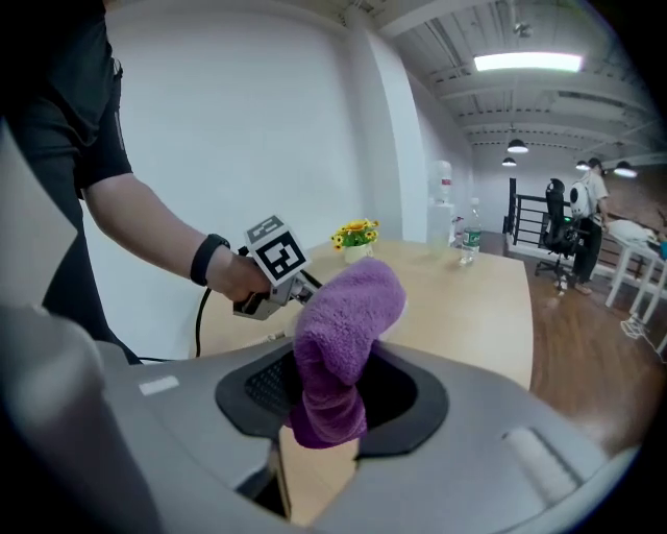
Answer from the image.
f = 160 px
> Determine whether the spot at pixel [352, 189] is positioned farther from the camera than the spot at pixel [224, 292]. Answer in JSON.
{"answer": true}
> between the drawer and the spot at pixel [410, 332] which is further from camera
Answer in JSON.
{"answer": null}
> Farther one, the spot at pixel [380, 177] or the purple cloth? Answer in JSON.
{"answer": "spot at pixel [380, 177]"}
